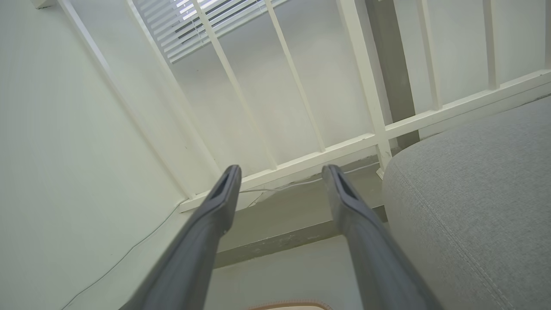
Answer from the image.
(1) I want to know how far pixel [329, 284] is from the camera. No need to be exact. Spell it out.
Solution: fifty-nine centimetres
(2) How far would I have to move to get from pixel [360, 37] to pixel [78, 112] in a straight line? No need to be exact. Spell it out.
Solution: ninety-four centimetres
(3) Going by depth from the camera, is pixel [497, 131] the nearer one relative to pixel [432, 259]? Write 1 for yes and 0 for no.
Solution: 0
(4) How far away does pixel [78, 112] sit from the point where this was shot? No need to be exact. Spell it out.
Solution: sixty-nine centimetres
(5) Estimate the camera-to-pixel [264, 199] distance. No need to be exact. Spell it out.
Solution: one hundred one centimetres
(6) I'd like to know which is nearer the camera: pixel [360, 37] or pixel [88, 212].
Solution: pixel [360, 37]
